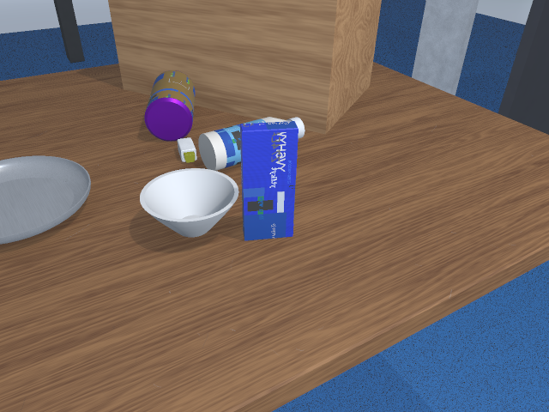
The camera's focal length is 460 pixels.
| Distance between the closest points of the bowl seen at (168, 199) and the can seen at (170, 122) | 15.3 cm |
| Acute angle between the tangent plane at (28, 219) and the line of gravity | 90 degrees |
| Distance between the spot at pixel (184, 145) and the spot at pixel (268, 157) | 22.4 cm |
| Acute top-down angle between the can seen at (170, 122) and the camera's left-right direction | 84 degrees |
